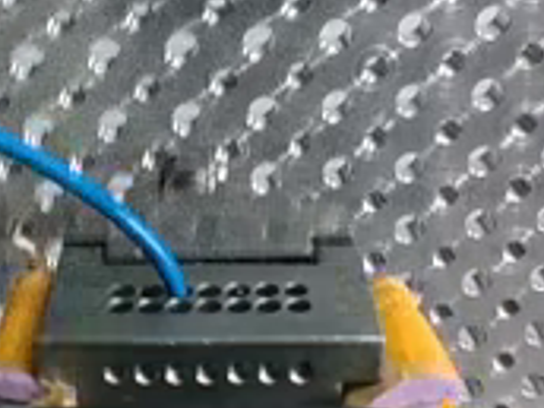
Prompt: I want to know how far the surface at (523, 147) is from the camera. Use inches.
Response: Roughly 10.5in from the viewpoint.

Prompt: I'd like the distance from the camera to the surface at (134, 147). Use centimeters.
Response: Looks like 25.6cm.

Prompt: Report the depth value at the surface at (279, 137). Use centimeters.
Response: 25.9cm or so.

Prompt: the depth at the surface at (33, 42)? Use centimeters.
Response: Close to 23.8cm.

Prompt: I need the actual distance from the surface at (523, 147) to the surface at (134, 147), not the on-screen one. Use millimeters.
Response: About 107mm.

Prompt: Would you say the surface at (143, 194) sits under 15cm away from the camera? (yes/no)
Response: no

